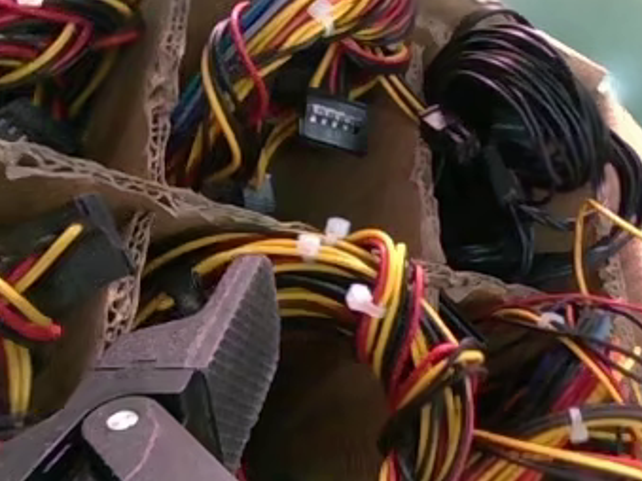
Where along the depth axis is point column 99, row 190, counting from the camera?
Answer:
The camera is separated from point column 99, row 190 by 189 mm.
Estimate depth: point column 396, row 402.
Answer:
The camera sees point column 396, row 402 at a depth of 190 mm.
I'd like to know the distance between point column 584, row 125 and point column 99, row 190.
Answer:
The distance from point column 584, row 125 to point column 99, row 190 is 132 mm.
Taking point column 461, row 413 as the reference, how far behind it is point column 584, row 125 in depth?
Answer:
Measured from the camera, point column 584, row 125 sits behind point column 461, row 413 by 45 mm.
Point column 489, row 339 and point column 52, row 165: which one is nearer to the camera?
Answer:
Comparing point column 489, row 339 with point column 52, row 165, the nearer to the camera is point column 52, row 165.
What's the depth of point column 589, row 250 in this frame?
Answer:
Relative to the camera, point column 589, row 250 sits at a depth of 255 mm.
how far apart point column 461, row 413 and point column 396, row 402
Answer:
The direct distance between point column 461, row 413 and point column 396, row 402 works out to 15 mm.
